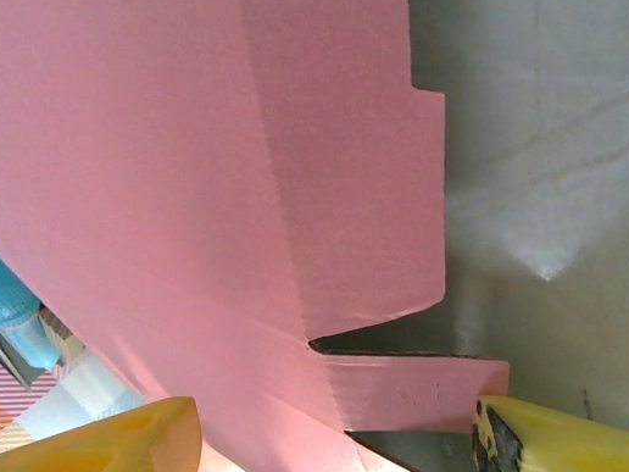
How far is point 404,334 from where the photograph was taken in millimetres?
115

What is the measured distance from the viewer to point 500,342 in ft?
0.32

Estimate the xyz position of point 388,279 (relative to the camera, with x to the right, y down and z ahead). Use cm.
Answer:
(1.4, 0.8, 8.9)

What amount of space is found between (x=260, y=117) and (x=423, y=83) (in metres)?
0.03

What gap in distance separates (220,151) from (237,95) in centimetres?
1.4

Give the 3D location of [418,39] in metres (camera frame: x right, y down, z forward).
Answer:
(0.016, -0.029, 0.071)

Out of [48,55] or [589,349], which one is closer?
[589,349]

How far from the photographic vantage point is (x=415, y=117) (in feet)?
0.25

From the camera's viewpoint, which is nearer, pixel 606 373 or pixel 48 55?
pixel 606 373

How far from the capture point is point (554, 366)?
92 mm

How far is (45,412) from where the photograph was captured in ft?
2.54

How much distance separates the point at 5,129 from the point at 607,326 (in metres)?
0.18

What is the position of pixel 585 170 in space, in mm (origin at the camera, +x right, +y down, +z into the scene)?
(39, -9, 67)

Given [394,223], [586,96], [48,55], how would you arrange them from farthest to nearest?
1. [48,55]
2. [394,223]
3. [586,96]

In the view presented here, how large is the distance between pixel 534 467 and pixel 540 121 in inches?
1.92

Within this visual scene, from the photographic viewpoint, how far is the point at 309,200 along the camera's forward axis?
86 mm

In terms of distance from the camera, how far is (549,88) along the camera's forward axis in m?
0.06

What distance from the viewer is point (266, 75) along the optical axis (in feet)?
0.25

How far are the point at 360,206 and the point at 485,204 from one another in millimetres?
21

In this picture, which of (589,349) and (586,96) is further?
(589,349)

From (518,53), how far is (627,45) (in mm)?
13

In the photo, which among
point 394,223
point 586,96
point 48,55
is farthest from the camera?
point 48,55

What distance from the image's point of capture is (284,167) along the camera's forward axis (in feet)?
0.28
